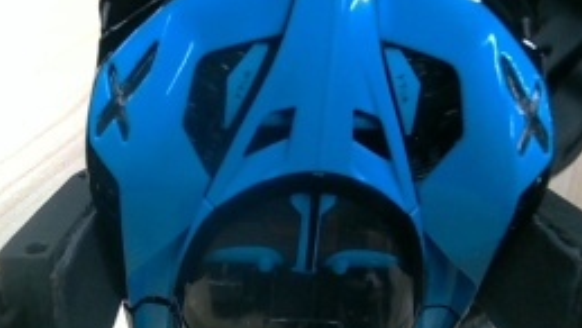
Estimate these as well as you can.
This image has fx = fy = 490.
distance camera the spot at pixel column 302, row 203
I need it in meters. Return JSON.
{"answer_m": 0.067}

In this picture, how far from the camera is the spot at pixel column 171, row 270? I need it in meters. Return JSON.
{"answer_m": 0.074}

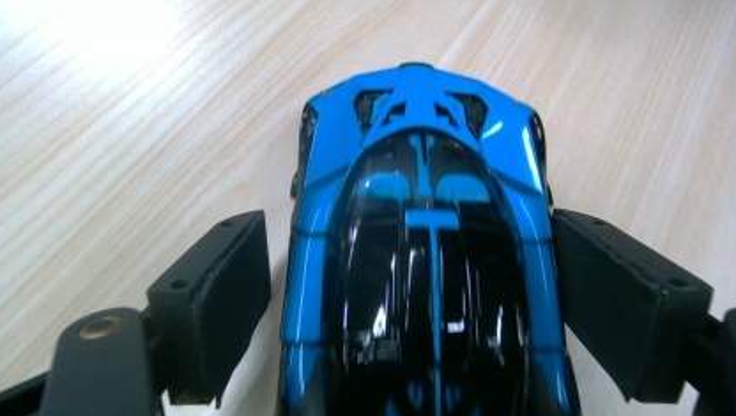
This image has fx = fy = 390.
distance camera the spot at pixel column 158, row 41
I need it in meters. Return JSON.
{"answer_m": 0.150}

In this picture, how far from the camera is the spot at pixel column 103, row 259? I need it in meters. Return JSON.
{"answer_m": 0.116}

